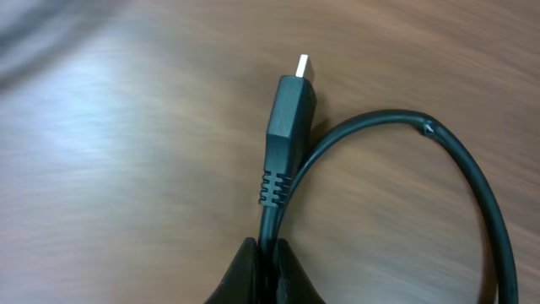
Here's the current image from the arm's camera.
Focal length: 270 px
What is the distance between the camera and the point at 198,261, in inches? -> Roughly 4.0 inches.
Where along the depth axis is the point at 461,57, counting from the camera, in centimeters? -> Estimated at 12.8 centimeters.
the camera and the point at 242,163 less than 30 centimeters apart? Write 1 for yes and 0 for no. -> 1
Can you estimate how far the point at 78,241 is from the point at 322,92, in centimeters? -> Around 11.1 centimeters.
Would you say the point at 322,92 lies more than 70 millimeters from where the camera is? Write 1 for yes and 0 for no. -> 1
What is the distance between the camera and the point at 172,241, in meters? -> That's 0.101 meters.
